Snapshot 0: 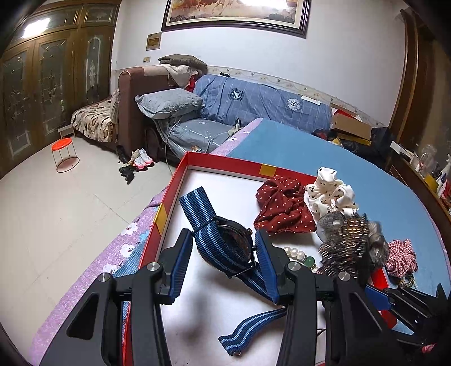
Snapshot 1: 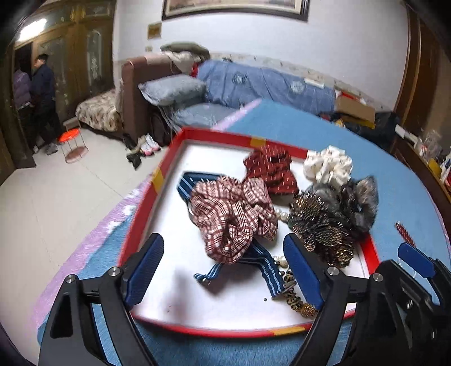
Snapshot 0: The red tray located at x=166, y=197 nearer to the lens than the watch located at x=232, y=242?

No

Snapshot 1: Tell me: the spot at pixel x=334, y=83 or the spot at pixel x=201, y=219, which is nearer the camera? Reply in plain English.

the spot at pixel x=201, y=219

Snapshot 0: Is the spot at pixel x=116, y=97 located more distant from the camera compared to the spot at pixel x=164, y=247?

Yes

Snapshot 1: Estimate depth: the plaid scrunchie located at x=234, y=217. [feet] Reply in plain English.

It's roughly 0.4 ft from the lens.

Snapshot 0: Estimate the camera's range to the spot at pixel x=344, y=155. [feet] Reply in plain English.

Close to 1.7 ft.

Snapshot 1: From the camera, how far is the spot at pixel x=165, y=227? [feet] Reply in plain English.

About 0.5 ft.

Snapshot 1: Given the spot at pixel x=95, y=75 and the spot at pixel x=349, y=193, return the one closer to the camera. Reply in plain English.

The spot at pixel x=349, y=193 is closer to the camera.

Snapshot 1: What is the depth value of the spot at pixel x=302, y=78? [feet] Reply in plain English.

4.4 ft from the camera.

